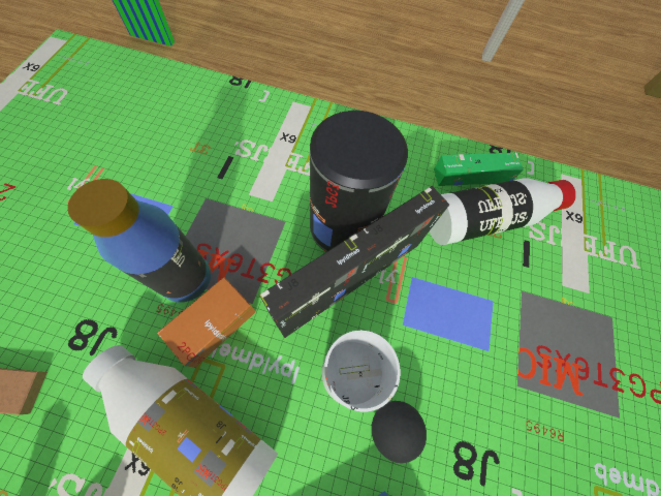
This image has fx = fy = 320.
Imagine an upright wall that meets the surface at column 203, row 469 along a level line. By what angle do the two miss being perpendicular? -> 1 degree
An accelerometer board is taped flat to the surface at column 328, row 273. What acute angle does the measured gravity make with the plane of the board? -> 90 degrees
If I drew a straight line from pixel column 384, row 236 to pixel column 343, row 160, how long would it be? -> 6.2 cm
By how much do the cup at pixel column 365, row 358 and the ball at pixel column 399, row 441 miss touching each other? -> 0.6 cm
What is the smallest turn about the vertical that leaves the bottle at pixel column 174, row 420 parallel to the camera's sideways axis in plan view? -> 34 degrees
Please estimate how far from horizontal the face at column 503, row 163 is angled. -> 0 degrees
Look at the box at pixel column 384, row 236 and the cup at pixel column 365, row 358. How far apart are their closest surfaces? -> 3.0 cm
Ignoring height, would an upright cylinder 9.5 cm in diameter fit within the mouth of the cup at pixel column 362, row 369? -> no
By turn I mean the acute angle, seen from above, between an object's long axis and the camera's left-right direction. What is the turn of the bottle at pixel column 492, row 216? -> 15 degrees
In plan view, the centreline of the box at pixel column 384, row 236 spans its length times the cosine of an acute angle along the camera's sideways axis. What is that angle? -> 35 degrees
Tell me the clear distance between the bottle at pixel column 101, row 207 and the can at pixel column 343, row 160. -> 9.9 cm
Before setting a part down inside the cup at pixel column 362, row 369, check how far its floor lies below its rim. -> 5.0 cm
